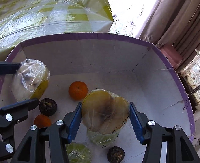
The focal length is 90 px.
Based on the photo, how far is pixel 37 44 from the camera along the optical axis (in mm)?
133

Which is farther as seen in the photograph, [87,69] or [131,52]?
[87,69]

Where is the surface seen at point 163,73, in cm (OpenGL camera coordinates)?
(15.2, 1.9, -18.7)

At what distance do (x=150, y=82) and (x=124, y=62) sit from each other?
0.089m

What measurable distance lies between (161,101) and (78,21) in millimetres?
280

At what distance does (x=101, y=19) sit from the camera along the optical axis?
7.98 inches

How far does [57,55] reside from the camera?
0.172 metres

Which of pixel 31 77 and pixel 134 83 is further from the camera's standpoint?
pixel 134 83

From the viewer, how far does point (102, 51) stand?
0.197 metres

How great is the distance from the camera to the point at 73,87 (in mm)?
186

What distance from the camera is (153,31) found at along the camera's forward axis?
29.01 inches

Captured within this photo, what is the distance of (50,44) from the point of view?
0.144 m

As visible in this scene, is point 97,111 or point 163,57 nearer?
point 97,111

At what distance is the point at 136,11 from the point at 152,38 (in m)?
0.334

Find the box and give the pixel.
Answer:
[89, 35]

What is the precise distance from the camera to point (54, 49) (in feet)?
0.516

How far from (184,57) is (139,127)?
56.09 inches

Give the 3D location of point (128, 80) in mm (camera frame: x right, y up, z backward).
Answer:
(83, 3, -264)
